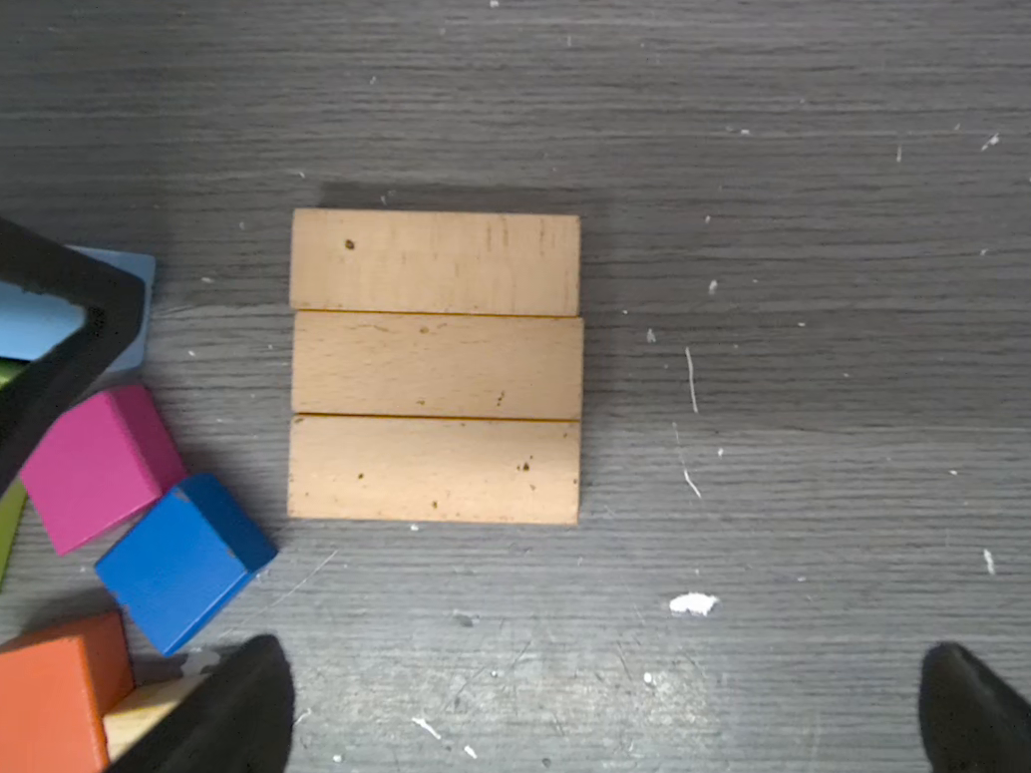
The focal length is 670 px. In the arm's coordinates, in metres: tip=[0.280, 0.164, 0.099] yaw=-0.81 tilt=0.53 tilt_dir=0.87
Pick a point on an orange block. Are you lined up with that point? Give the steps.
Orange block: pixel (46, 725)
Spot straight below the gripper: (626, 507)
Error right in the picture ~ -0.147 m
Error up in the picture ~ -0.047 m
Picture right, in the arm's axes = (cos(yaw), sin(yaw)) = (cos(-0.81), sin(-0.81)) = (0.689, -0.724)
Picture up, in the arm's axes = (-sin(yaw), cos(yaw)) = (0.724, 0.689)
Move = error right * picture right + error up * picture up = -0.147 * (0.689, -0.724) + (-0.047) * (0.724, 0.689) = (-0.135, 0.074) m
New position = tip + move = (0.280, 0.164) + (-0.135, 0.074) = (0.145, 0.238) m
Length of the move = sqrt((-0.135)**2 + 0.074**2) = 0.154 m
Lined up (within 0.02 m)? 0.154 >= 0.02, so no
